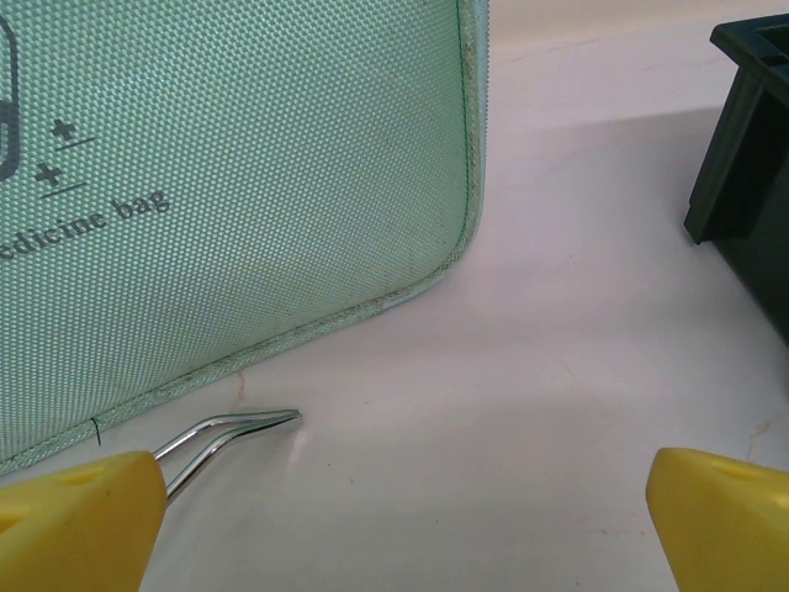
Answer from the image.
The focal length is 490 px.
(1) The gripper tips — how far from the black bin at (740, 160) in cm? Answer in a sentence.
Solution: The gap between the jaw tips and the black bin at (740, 160) is about 16.9 centimetres.
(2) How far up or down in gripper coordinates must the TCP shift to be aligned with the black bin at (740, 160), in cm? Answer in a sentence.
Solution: For the arm to point straight at the black bin at (740, 160), its up/down shift in the end effector's frame is 4.1 centimetres up.
